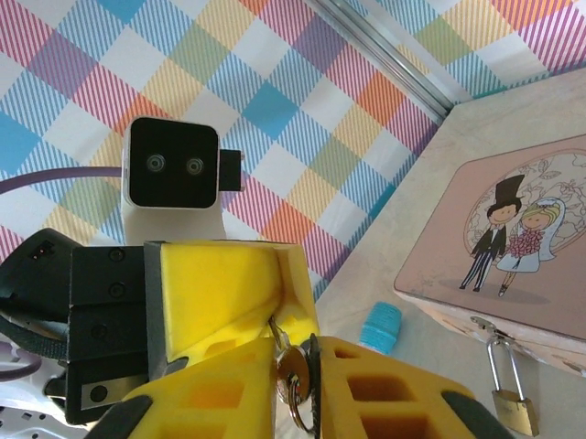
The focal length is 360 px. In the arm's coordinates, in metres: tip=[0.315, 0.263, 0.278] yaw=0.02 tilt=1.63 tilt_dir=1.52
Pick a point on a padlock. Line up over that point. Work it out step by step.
Padlock: pixel (515, 411)
Where the gripper would land: below the picture
Error right in the picture ≈ -0.020 m
Error up in the picture ≈ 0.132 m
Picture right, in the arm's axes = (cos(yaw), sin(yaw)) = (cos(0.02), sin(0.02)) = (1.000, 0.020)
Picture up, in the arm's axes = (-sin(yaw), cos(yaw)) = (-0.020, 1.000)
Move = error right × picture right + error up × picture up = -0.020 × (1.000, 0.020) + 0.132 × (-0.020, 1.000) = (-0.023, 0.132) m
Target = tip + move = (0.315, 0.263) + (-0.023, 0.132) = (0.292, 0.395) m
Distance to move = √((-0.023)² + 0.132²) = 0.134 m
Lined up to begin with (within 0.02 m)? 0.134 ≥ 0.02, so no
